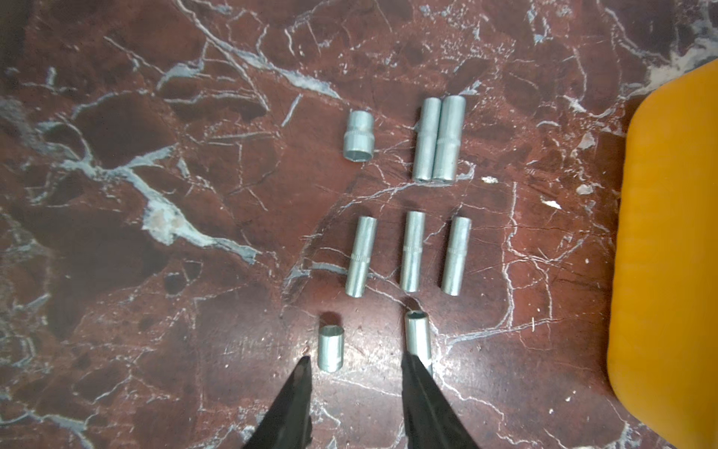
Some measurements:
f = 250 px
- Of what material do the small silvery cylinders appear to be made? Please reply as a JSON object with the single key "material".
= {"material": "metal"}
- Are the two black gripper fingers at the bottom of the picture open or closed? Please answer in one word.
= Open
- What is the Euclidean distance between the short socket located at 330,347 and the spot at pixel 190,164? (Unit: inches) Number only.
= 5.0
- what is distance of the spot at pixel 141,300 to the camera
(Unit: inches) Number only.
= 5.7
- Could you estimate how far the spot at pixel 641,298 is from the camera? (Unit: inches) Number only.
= 6.1
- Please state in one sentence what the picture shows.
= The picture shows several silvery metal cylinders resembling sockets arranged on a reddish-brown, veined, marble-like surface, with two black gripper fingers at the bottom and part of a yellow object at the right.
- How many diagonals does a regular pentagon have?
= A regular pentagon has five diagonals.
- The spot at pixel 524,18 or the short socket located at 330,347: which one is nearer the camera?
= short socket located at 330,347
